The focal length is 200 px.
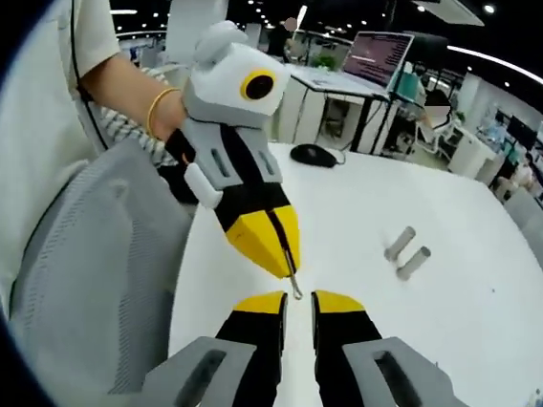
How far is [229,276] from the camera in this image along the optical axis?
9.56 inches

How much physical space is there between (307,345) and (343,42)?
562.6 cm

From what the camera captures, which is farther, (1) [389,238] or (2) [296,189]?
(2) [296,189]

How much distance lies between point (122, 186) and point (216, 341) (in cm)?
22.3

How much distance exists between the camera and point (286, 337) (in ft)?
0.622

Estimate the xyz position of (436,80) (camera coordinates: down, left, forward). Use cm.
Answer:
(-328.6, -420.1, 323.3)

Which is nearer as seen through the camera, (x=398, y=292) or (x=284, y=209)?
(x=284, y=209)

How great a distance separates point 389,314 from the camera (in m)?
0.206

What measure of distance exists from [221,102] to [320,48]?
5.439 m

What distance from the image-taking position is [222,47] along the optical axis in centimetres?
11.3

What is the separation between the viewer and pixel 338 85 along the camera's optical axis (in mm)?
493

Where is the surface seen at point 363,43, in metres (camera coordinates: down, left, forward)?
(-0.635, -0.340, 0.550)

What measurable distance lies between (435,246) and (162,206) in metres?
0.485

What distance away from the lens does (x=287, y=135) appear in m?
2.120

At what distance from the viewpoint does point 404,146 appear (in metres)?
1.971

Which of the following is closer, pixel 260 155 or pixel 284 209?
pixel 284 209

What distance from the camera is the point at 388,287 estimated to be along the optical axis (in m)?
0.239

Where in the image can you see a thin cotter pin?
[292,277]
